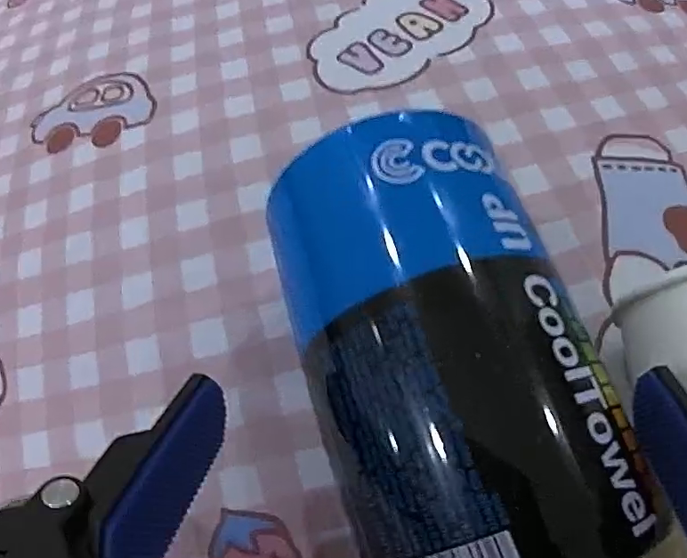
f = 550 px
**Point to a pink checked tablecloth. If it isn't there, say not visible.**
(243, 6)

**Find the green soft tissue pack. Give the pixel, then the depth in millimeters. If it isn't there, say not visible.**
not visible

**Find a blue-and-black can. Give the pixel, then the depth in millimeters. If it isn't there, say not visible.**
(467, 370), 93 millimetres

